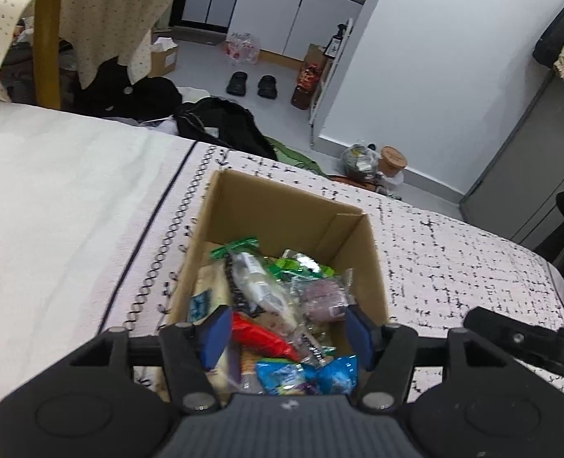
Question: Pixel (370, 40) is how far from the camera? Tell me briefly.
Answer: Around 41.8 inches.

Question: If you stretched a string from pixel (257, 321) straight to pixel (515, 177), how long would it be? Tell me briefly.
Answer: 60.4 inches

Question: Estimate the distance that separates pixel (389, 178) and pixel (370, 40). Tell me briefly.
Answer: It comes to 25.0 inches.

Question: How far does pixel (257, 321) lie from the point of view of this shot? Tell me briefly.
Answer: Roughly 9.0 inches.

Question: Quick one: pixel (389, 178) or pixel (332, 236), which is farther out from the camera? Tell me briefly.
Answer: Probably pixel (389, 178).

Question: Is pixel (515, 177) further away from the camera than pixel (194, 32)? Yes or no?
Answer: no

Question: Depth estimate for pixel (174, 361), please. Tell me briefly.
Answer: Somewhere near 2.9 inches.

